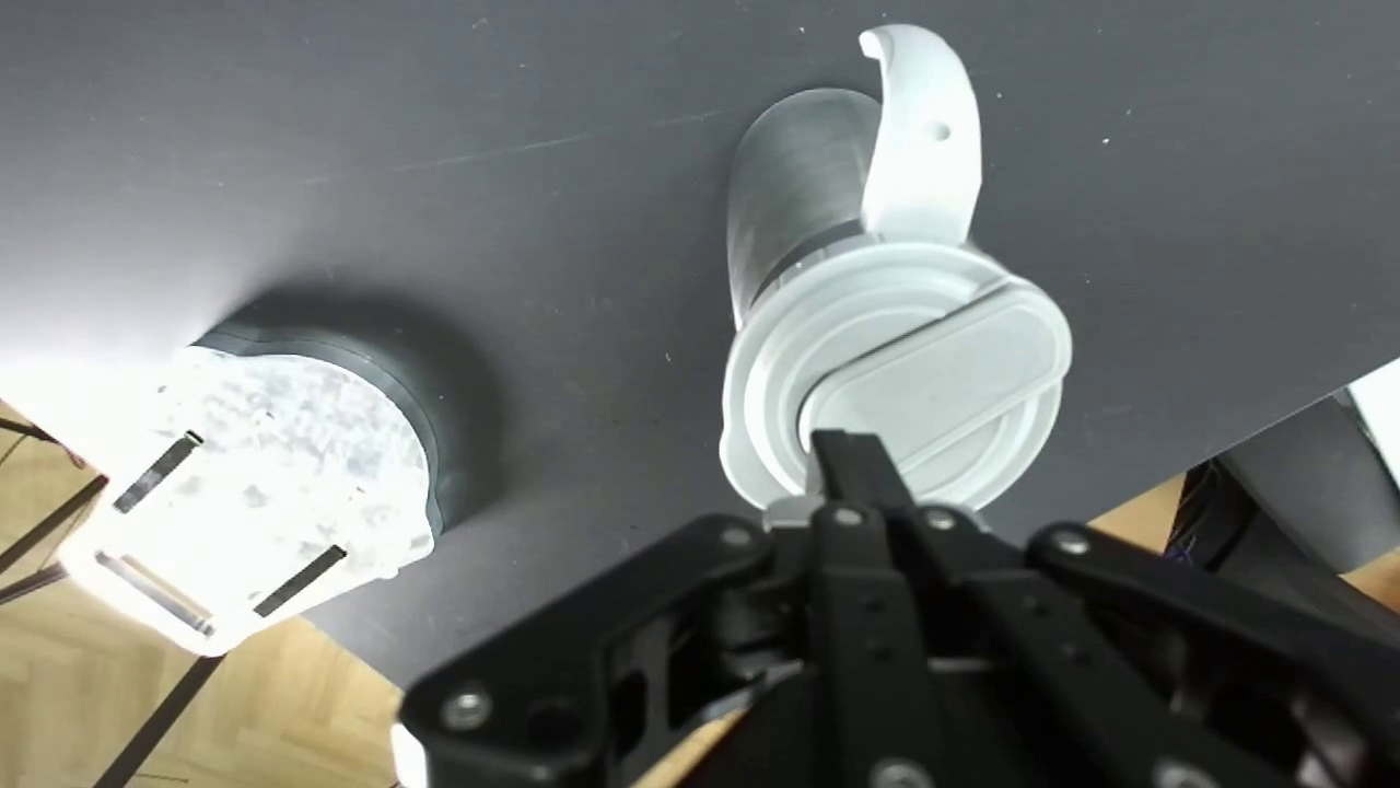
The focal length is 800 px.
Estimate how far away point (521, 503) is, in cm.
52.6
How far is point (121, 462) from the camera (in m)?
0.498
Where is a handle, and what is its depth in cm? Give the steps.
Location: (925, 165)
Edge pixels: (877, 134), (978, 134)
Apparent size = 978 − 877 = 101 px
Real size ≈ 2.5 cm
Depth = focal length × real size ÷ apparent size = 800 × 2.5 ÷ 101 = 19.8 cm
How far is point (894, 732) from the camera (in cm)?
7.4
